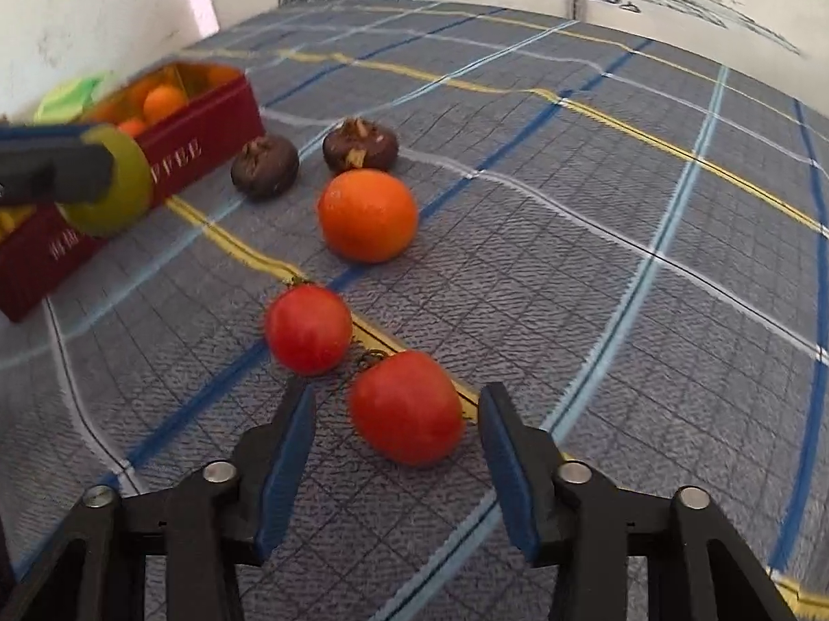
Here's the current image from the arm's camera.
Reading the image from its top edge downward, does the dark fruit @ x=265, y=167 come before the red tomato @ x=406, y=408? yes
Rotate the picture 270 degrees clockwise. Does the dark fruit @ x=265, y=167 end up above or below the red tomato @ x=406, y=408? below
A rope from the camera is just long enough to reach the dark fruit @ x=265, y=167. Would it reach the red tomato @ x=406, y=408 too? yes
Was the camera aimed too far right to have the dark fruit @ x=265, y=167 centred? yes
